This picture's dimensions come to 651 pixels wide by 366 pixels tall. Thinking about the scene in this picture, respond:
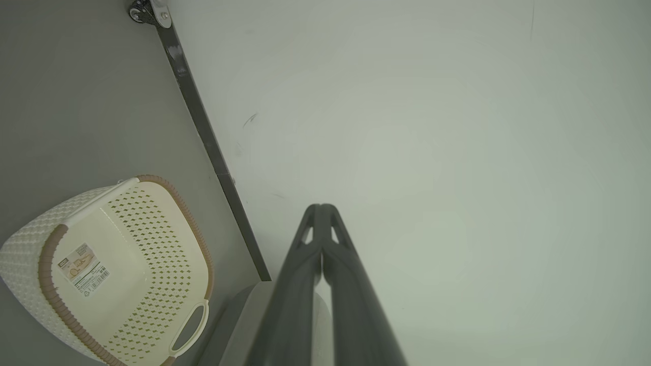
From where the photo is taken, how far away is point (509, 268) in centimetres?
75.2

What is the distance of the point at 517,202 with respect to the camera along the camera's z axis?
0.648 meters

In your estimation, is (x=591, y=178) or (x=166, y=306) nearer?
(x=166, y=306)

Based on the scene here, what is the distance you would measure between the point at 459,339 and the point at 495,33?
1.051 m

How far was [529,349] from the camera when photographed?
0.881 meters

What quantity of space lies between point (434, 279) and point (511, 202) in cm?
36.3

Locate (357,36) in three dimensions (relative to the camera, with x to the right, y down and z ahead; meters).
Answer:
(0.082, -0.316, 0.568)

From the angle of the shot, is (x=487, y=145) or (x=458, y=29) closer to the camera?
(x=458, y=29)

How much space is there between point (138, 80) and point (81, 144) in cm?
21.2

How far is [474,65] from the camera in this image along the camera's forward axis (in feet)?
1.789

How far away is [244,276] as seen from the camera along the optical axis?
0.908 meters

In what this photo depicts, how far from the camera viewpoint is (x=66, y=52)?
42.6 centimetres

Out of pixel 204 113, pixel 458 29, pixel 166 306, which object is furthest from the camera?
pixel 204 113

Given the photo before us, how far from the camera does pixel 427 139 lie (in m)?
0.637

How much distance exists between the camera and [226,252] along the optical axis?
0.837 m

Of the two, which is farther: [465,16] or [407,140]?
[407,140]

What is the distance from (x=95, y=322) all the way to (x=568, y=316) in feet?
4.211

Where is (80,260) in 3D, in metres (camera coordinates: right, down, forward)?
(-0.413, 0.148, 0.412)

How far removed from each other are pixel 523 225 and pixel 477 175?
21.2 cm

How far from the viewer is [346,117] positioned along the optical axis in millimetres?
663

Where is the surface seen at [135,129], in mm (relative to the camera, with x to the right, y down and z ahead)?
(-420, -102, 556)

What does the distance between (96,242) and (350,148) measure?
584 mm

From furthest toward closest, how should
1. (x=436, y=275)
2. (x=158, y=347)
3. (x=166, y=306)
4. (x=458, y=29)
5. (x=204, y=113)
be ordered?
(x=436, y=275)
(x=204, y=113)
(x=458, y=29)
(x=166, y=306)
(x=158, y=347)
